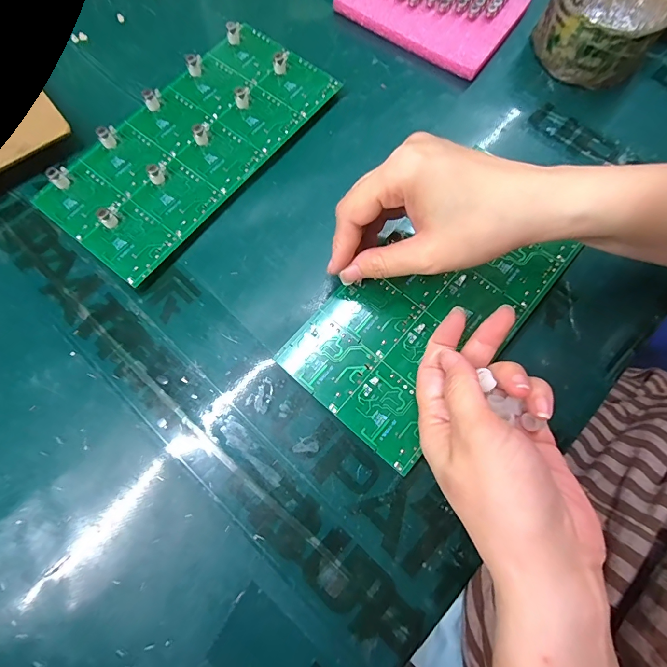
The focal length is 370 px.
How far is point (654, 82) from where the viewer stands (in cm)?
32.6

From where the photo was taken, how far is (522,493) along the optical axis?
0.497 ft

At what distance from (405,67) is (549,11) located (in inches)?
4.73

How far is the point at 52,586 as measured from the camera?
21.2 cm

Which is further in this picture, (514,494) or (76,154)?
(76,154)

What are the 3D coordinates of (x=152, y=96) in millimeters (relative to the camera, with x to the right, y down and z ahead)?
(-139, -182, 288)

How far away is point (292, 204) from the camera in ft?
0.928

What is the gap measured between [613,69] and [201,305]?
37.7 centimetres

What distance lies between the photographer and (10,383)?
0.242 meters

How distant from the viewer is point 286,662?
0.670 feet

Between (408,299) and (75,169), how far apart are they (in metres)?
0.262

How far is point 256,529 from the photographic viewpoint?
0.222 metres

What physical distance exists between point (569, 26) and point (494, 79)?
0.059 m

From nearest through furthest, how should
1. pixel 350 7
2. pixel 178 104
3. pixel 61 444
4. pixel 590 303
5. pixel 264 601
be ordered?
pixel 264 601 → pixel 61 444 → pixel 590 303 → pixel 178 104 → pixel 350 7

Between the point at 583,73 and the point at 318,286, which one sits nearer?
the point at 318,286

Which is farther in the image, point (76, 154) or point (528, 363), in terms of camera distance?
point (76, 154)

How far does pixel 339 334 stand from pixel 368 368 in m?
0.029

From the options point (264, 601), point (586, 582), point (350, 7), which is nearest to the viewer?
point (586, 582)

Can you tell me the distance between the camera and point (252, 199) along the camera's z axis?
11.13 inches

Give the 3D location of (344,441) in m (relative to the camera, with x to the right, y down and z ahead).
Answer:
(0.007, 0.069, 0.238)

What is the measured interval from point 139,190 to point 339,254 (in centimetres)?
16.2

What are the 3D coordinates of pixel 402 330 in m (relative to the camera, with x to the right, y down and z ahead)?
(0.046, -0.002, 0.249)

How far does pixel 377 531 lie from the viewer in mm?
223
